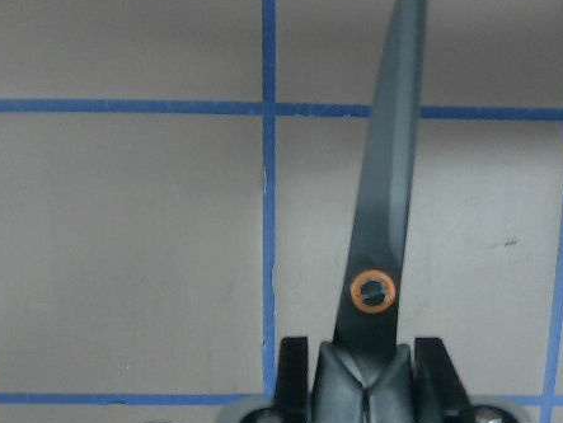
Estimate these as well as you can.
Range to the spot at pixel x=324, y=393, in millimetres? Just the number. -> 144
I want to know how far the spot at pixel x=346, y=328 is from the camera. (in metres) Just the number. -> 0.145
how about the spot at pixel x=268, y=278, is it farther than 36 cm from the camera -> yes
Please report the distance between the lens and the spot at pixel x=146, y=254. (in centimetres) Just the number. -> 47.1
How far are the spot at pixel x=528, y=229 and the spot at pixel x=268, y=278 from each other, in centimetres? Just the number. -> 21.1
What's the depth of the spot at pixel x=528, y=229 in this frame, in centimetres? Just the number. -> 45.8
